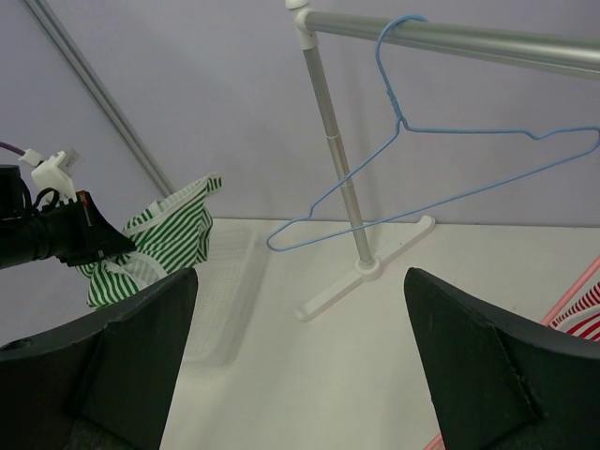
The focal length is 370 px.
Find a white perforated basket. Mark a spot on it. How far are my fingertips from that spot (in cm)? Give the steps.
Where the fingertips would meet: at (299, 277), depth ≈ 14.9 cm
White perforated basket: at (230, 277), depth ≈ 91.2 cm
Ahead = object depth - fingertip depth = 91.2 - 14.9 = 76.3 cm
Right of the fingertips ≈ -18.1 cm
Down from the fingertips ≈ 10.0 cm
Total distance = sqrt(ahead^2 + right^2 + down^2) = sqrt(76.3^2 + (-18.1)^2 + 10.0^2) = 79.1 cm
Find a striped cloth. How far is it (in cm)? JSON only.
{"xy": [170, 233], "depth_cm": 60.6}
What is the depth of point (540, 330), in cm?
8.4
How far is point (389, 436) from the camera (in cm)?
56.0
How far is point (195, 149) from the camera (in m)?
0.933
